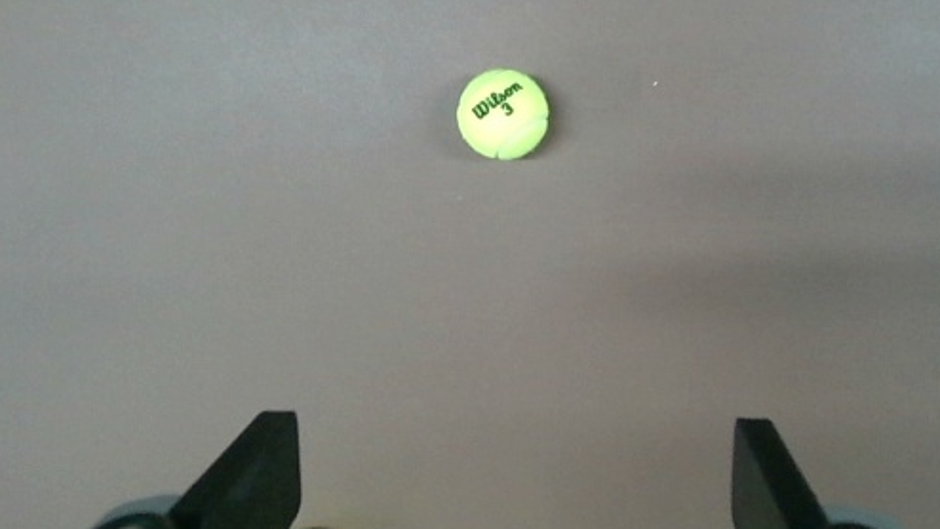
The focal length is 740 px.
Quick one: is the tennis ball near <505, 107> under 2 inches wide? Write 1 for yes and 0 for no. 0
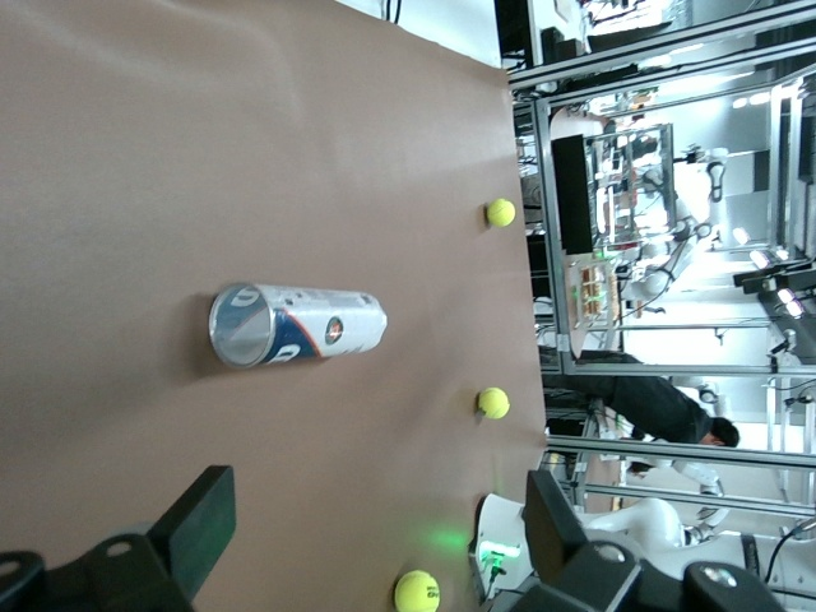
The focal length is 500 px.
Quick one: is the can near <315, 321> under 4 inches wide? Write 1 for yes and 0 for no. 1
